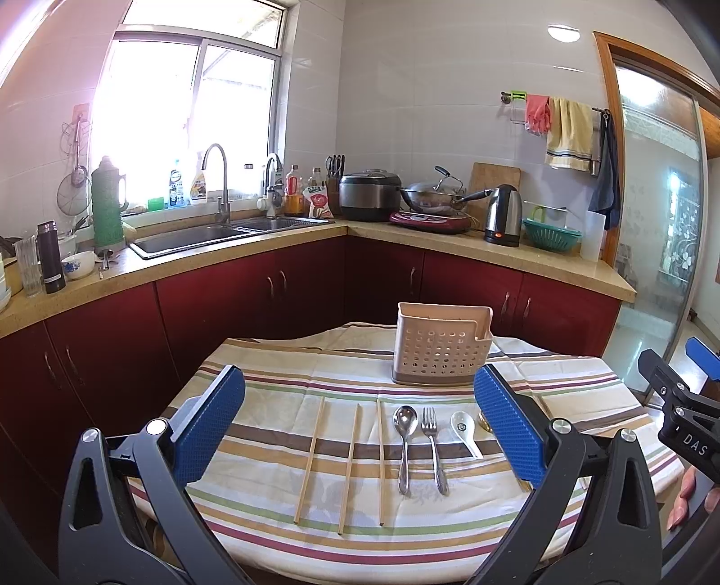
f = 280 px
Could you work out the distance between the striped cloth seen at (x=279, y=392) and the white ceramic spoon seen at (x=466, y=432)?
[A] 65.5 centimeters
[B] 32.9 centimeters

B

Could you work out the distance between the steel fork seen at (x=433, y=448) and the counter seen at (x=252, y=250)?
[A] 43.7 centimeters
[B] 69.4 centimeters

B

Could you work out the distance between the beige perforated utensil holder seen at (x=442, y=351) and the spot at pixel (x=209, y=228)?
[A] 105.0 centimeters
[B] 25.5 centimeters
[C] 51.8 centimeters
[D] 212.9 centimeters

A

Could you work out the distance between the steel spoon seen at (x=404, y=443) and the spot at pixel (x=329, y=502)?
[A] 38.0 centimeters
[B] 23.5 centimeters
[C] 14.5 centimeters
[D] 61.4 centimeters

C

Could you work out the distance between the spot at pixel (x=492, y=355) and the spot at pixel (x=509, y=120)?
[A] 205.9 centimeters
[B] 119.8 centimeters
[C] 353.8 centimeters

B

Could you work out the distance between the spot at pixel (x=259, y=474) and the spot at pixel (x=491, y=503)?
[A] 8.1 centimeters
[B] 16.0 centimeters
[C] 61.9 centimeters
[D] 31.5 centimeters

D

